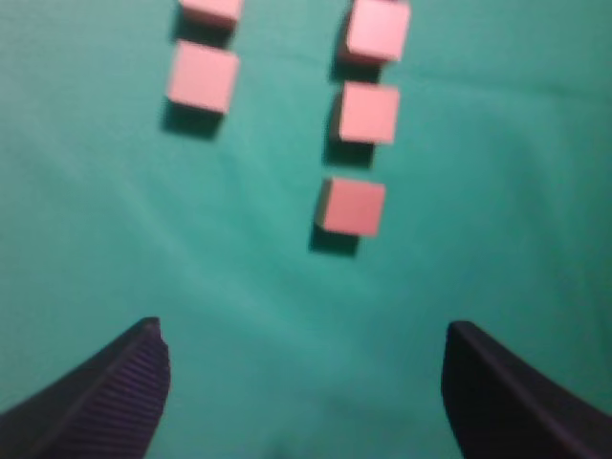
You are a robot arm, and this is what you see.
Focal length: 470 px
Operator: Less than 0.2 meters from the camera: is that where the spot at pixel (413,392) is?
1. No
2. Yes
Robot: 1
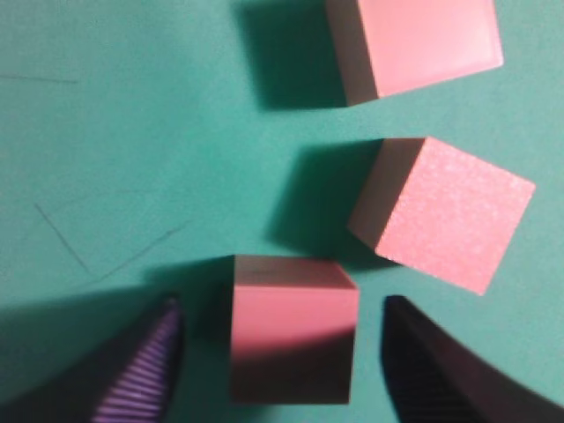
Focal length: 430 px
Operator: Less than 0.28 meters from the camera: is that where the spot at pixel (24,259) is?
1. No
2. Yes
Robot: 2
